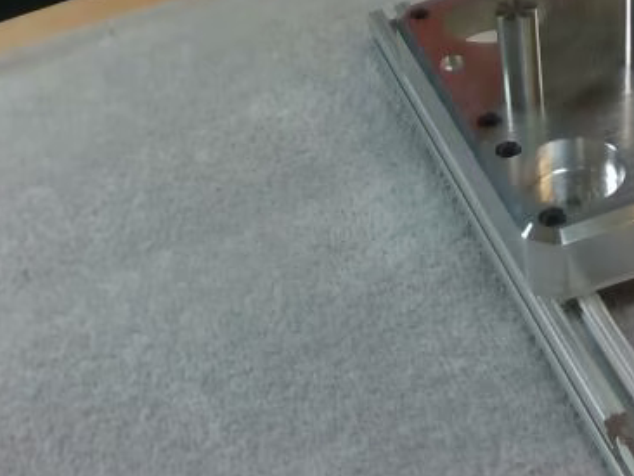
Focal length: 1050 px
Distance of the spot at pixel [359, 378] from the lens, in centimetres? about 43.1 centimetres
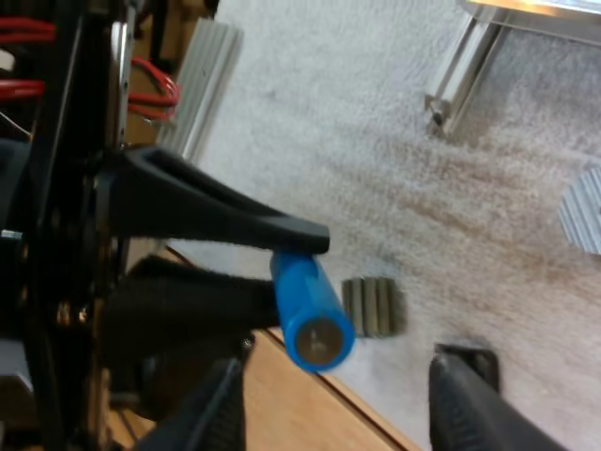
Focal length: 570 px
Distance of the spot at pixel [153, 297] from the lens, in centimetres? about 18.3 centimetres
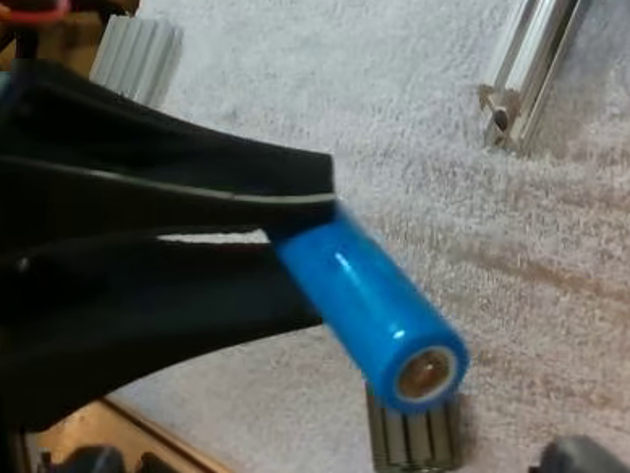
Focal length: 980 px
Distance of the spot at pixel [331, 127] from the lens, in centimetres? about 57.0 centimetres
